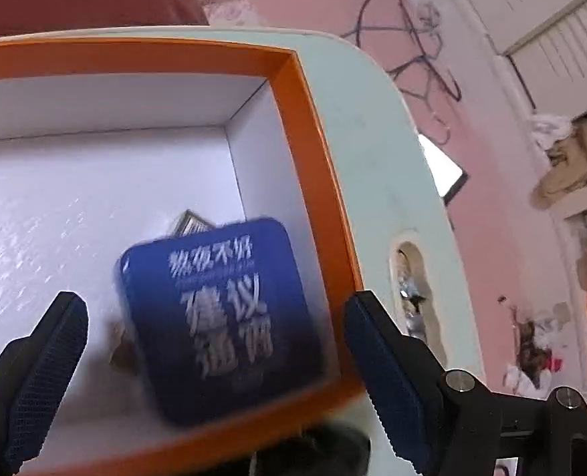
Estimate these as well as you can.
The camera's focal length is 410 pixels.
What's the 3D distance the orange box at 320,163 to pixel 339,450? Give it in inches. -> Best guess: 4.4 inches.
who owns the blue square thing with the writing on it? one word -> Unknown
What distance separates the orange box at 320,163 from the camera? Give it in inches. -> Estimated at 5.7 inches.
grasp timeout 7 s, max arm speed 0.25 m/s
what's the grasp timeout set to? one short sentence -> The grasp timeout is 7 s.
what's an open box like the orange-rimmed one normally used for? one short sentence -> It's normally used for holding or storing things.
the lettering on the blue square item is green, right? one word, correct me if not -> White
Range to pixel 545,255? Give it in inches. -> Approximately 27.7 inches.
